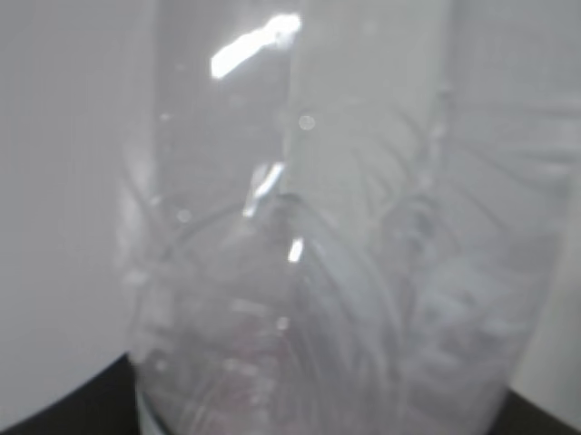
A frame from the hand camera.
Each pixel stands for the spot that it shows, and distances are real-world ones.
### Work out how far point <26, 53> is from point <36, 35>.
14 millimetres

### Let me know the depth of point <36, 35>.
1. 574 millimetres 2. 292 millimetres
2.

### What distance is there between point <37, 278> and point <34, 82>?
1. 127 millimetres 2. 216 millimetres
1.

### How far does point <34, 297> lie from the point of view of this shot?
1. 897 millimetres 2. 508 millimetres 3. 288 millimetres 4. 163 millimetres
3.

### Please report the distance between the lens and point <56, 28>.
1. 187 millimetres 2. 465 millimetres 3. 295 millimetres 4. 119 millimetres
3.

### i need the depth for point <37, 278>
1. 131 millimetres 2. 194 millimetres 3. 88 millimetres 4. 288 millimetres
4.

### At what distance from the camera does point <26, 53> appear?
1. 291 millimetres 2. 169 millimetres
1.

